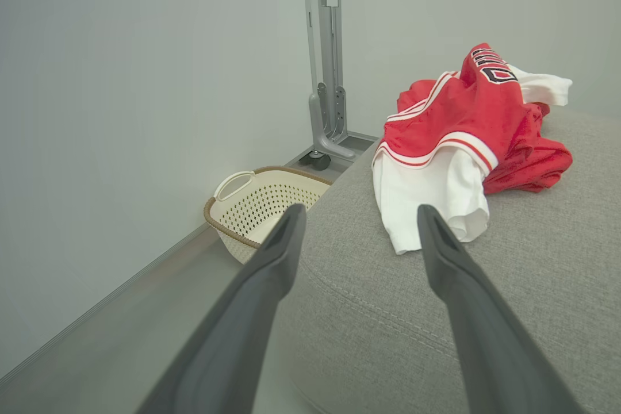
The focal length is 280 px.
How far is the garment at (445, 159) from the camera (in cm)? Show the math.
True size ~ 15.8 cm
Edges: (378, 206), (528, 103)
Size in pixels = sqrt((528 - 378)**2 + (206 - 103)**2) = 182 px
Depth = focal length * true size / size in pixels = 280 * 15.8 / 182 = 24.3 cm
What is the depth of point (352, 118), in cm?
102.9
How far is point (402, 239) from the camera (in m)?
0.24
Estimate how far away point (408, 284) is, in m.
0.22
